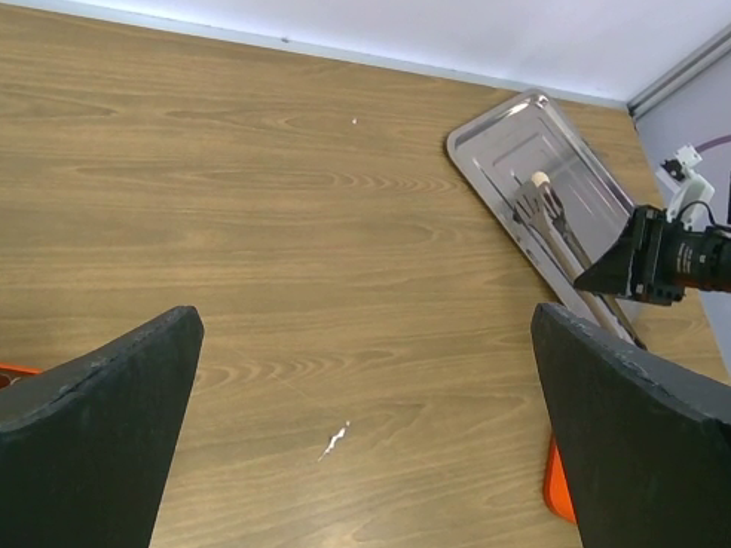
### Does the camera see the surface at <700, 392> from a shorter distance than the surface at <378, 174>?
yes

### In the actual world, the surface at <650, 181> is how far from the surface at <410, 101>?
44.5 centimetres

### Next: the surface at <715, 441> or the surface at <491, 103>, which is closer to the camera?
the surface at <715, 441>

### depth from camera for the surface at <37, 223>
51.7 centimetres

### distance camera the surface at <410, 101>
76.9 centimetres

### What's the distance between the surface at <715, 441> and the surface at <37, 223>?
56.2 centimetres

### How far away from the viewer does the surface at <650, 181> sit?
93.5 centimetres

### Tell me the distance between the surface at <700, 392> and the surface at <491, 103>.
80.8 centimetres

